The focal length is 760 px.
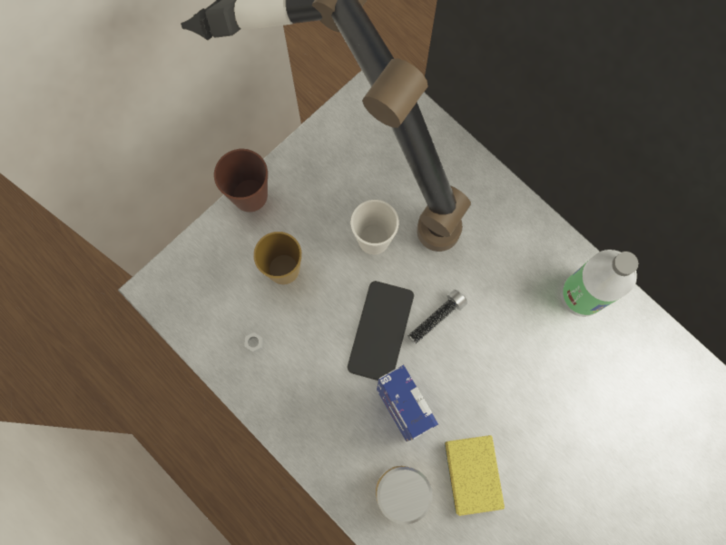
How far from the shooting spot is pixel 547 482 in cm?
111.5

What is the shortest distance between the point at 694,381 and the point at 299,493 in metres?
1.090

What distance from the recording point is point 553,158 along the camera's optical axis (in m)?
1.428

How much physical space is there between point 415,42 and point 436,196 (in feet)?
4.326

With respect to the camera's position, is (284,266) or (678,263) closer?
(284,266)

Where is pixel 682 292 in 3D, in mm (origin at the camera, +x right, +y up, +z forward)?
(600, -37, 1425)

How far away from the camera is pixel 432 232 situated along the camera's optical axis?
1.159 metres

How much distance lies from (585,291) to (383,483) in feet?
1.269

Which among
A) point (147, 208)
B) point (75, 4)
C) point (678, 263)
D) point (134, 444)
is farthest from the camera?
point (134, 444)

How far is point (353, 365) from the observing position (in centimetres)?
114.7

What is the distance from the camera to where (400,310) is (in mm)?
1168

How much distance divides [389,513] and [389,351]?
250mm

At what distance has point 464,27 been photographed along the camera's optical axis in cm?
132.5

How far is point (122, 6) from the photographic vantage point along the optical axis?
3.838ft

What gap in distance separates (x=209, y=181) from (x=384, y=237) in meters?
0.818

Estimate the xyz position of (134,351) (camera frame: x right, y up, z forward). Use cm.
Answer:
(-60.3, -20.7, 200.7)

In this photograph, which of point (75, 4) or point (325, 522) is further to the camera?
point (325, 522)

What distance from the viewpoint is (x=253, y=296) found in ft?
3.874

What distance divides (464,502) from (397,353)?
235 millimetres

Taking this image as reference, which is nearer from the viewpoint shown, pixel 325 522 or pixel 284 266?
pixel 284 266

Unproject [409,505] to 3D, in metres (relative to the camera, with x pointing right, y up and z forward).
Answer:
(0.062, -0.307, 1.002)

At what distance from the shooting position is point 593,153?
4.288 feet

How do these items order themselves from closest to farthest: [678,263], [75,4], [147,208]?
[75,4] → [678,263] → [147,208]
